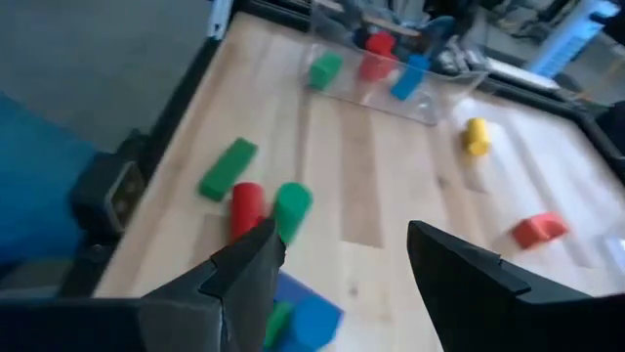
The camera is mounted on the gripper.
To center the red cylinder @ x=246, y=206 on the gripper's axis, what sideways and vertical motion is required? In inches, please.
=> Left: 2.9 in and down: 2.5 in
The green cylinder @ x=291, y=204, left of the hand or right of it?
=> Left
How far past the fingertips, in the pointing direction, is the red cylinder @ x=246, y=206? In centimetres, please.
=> ~15.0 cm
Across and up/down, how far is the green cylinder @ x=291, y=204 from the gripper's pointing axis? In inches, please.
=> Left: 1.3 in and down: 2.0 in
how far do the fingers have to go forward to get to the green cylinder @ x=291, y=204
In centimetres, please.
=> ~12.9 cm
